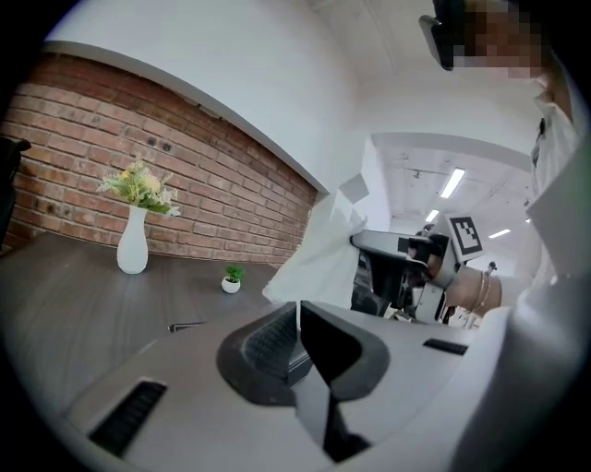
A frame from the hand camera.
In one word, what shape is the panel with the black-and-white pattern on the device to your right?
Square

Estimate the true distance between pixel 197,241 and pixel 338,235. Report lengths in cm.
66.9 cm.

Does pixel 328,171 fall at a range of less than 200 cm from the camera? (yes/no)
Yes.

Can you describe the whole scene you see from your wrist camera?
I see a dark tabletop with a white vase of flowers and a small potted plant on it, in front of a brick wall. A thin, white, tissue-like sheet is just beyond my black gripper jaws. On the right, a person is partly in view, with a hand at a device that carries a black-and-white square marker.

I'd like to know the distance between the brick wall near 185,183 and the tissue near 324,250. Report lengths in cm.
65.6 cm.

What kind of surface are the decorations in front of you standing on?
A dark grey tabletop

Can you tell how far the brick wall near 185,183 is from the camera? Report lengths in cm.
49.2 cm.

